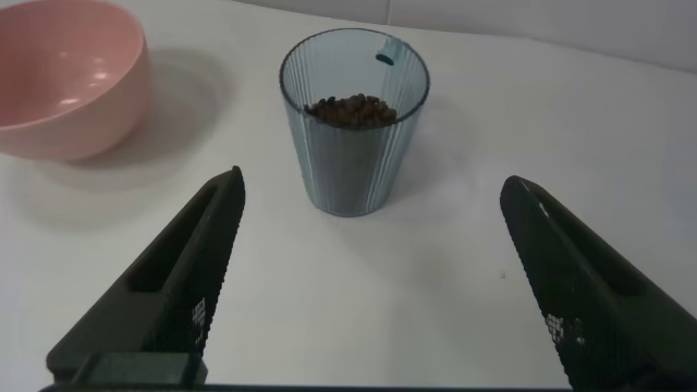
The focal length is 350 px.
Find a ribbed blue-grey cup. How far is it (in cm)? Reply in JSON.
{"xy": [350, 61], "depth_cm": 23.4}
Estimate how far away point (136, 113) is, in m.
0.27
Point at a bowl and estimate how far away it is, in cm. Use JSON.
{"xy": [76, 85], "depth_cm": 31.7}
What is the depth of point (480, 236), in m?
0.27
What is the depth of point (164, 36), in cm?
37.9
